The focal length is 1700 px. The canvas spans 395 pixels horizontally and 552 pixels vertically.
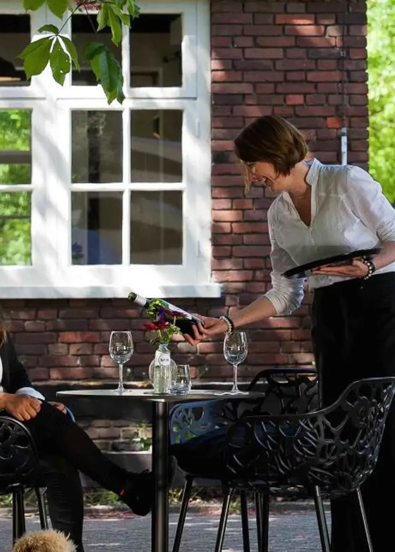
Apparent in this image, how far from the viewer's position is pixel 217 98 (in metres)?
10.8

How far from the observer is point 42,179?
10819mm

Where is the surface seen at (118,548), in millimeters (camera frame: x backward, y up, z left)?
(-8628, -1369, 399)

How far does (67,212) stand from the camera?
35.6 ft

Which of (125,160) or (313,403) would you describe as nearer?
(313,403)

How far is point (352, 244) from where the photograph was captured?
6802mm

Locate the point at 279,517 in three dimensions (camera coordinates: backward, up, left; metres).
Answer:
(-9.87, -1.39, -0.47)

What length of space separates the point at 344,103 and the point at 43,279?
222 centimetres

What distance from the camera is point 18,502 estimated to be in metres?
7.13

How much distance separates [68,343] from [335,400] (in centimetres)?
423

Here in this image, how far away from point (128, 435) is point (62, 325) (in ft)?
2.76

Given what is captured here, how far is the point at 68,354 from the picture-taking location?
10793 millimetres

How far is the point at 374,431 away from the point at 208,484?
13.2ft

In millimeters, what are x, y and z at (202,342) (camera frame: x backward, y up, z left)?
(-10883, -426, -30)

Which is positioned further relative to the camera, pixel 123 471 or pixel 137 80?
pixel 137 80

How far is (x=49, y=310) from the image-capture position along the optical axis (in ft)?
35.4

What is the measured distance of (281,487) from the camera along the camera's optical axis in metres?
6.62

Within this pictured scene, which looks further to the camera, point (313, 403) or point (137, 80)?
point (137, 80)

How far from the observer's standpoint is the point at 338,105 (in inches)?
427

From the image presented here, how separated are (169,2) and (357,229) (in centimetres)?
439

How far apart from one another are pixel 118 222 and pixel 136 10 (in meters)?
4.13

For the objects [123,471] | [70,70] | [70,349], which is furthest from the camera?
[70,349]

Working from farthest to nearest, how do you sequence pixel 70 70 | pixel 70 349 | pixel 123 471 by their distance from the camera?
pixel 70 349
pixel 123 471
pixel 70 70
